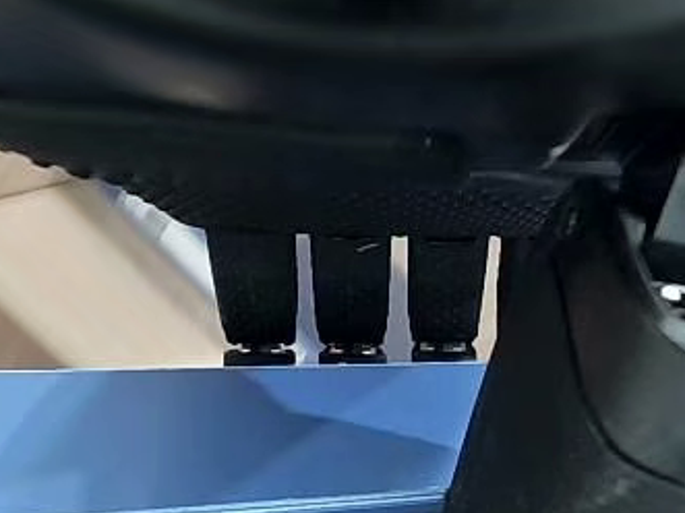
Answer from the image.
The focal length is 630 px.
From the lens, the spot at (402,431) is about 3.9 in away.
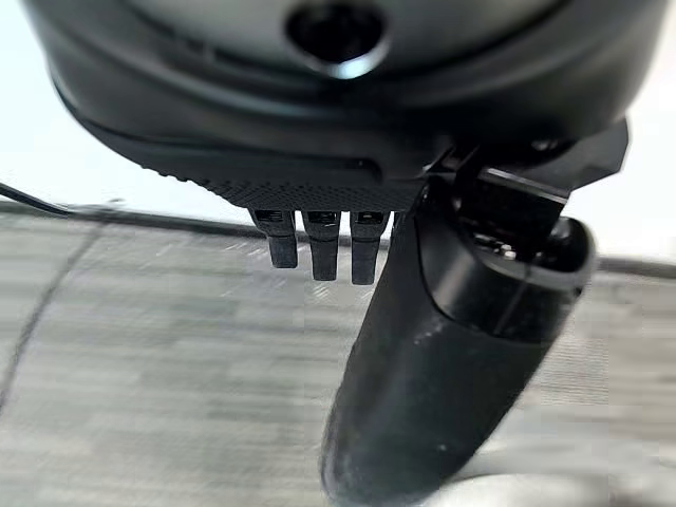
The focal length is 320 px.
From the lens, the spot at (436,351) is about 2.5 in away.
